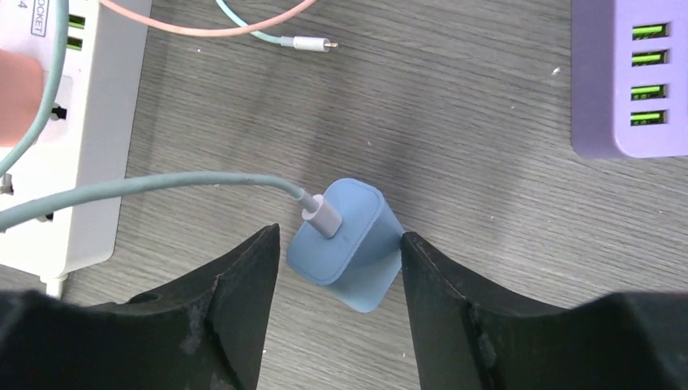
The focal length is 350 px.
closest to claw, the white power strip located at (75, 158) or the plug located at (347, 262)	plug
finger-to-pink charger located at (20, 68) gap (cm)	15.3
